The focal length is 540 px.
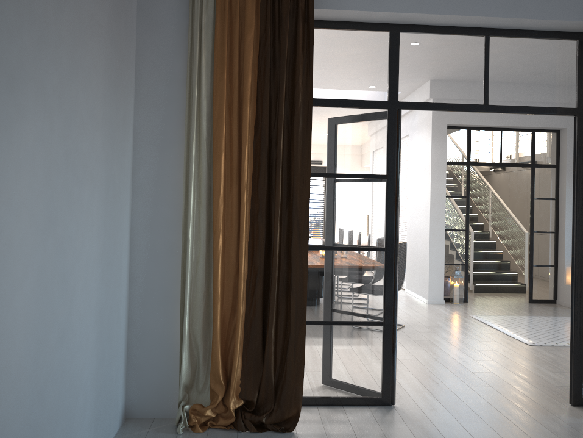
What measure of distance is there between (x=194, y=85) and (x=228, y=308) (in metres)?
1.44

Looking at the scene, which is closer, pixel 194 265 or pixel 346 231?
pixel 194 265

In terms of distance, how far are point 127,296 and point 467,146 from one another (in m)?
6.35

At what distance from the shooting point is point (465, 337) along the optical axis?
6.04 m

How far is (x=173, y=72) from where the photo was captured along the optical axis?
137 inches

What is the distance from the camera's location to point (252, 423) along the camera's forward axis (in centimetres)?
338

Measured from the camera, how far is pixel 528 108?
388 centimetres

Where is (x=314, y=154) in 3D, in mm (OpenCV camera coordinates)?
(163, -457, 3787)

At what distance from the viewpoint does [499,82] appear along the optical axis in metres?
3.87

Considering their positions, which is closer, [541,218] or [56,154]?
[56,154]

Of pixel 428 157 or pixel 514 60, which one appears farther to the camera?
pixel 428 157

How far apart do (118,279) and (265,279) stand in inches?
35.3

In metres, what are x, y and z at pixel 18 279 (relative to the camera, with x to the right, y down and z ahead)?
(-0.93, 0.21, 1.84)

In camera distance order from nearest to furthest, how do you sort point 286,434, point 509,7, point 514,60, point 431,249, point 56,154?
1. point 56,154
2. point 286,434
3. point 509,7
4. point 514,60
5. point 431,249

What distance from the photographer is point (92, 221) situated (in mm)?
2665

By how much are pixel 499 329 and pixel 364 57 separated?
4071 mm

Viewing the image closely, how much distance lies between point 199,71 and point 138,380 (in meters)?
2.04

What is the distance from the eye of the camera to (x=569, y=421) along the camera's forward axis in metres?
3.65

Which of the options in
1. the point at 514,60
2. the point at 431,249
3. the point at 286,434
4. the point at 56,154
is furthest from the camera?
the point at 431,249

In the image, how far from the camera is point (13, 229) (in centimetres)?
178

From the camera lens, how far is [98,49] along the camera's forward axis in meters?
2.67

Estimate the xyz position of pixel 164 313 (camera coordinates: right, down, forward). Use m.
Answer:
(-0.82, 0.61, 3.52)

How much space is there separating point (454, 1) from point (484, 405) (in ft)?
9.27
